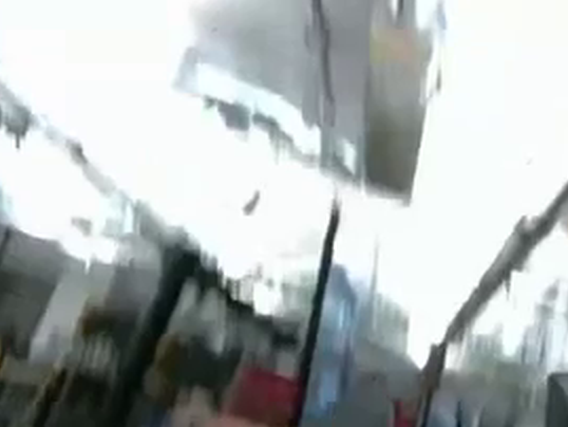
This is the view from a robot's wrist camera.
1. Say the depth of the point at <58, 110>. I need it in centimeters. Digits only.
498.6
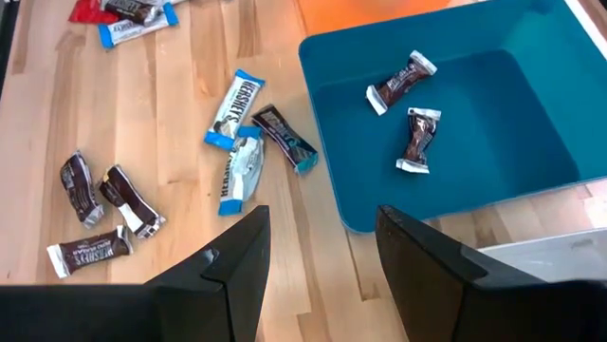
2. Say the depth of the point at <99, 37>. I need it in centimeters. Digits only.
38.9
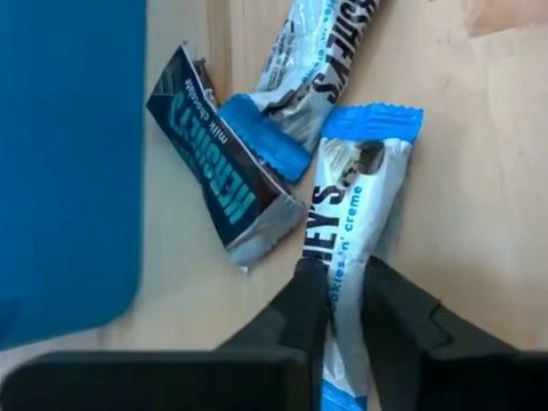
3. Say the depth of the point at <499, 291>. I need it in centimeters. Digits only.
9.8
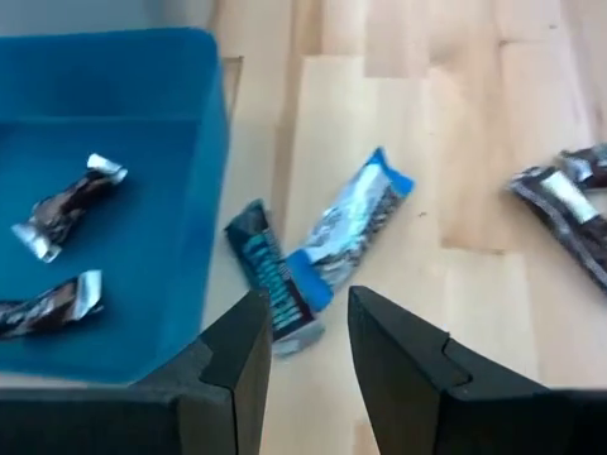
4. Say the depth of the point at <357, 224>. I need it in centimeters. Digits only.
22.3
